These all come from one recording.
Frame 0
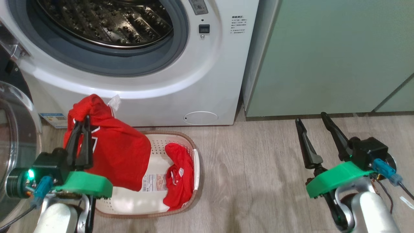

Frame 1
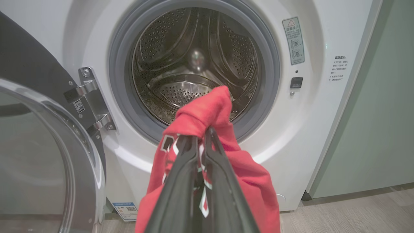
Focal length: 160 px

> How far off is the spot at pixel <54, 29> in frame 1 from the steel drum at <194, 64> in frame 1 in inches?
18.5
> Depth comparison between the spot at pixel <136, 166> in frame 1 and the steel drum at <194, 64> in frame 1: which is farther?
steel drum at <194, 64> in frame 1
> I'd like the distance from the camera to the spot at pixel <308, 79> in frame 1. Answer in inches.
12.3
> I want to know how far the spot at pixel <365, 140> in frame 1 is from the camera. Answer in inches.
15.3
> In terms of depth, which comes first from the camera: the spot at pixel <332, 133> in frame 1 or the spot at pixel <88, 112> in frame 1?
spot at pixel <88, 112> in frame 1
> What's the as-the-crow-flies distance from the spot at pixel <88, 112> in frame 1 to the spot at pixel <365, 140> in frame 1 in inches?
25.3
